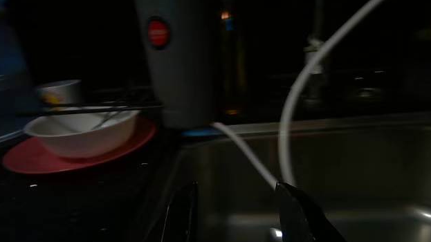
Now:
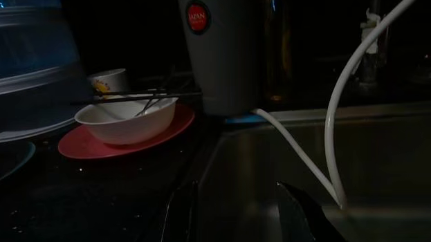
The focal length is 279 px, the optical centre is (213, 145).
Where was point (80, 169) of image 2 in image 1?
[33, 185]
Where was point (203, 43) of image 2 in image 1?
[164, 57]
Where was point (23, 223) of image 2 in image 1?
out of view
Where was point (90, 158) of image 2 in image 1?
[44, 173]
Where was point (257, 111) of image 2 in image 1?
[214, 124]
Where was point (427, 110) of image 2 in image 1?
[362, 125]
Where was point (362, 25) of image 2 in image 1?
[304, 49]
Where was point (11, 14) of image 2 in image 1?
out of view
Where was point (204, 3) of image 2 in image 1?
[165, 19]
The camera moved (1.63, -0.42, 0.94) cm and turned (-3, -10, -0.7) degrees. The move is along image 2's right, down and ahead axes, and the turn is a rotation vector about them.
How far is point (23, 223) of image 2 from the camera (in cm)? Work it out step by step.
Match in image 1: out of view, so can't triangulate
Depth by eye ≈ 28.4 cm
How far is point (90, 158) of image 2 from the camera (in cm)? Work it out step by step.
Match in image 1: (44, 173)
Lens distortion: small
Without the rotation = (44, 173) rotated by (3, 10, 0.7) degrees = (105, 155)
Parallax in x = 105 - 90 = 15 px
Pixels from centre = 105 - 213 = -108 px
Depth = (focal length · move right - pixels from centre · move ahead) / parallax = (279 · 1.63 - (-108) · 0.94) / 15 = (454.77 - (-101.52)) / 15 = 556.29 / 15 = 37.1 cm
